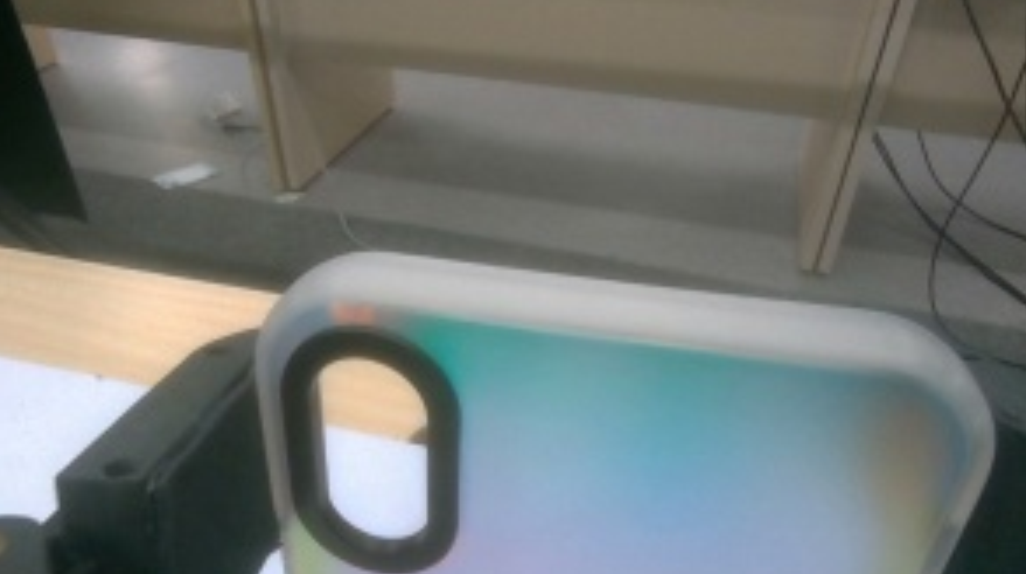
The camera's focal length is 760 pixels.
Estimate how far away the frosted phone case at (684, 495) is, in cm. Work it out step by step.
Real size: about 6.9 cm
Opposite edges: (278, 495), (975, 495)
Apparent size = 975 - 278 = 697 px
Depth = focal length * real size / apparent size = 760 * 6.9 / 697 = 7.5 cm
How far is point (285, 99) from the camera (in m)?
1.637
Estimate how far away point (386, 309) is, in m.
0.071
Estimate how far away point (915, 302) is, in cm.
147.1
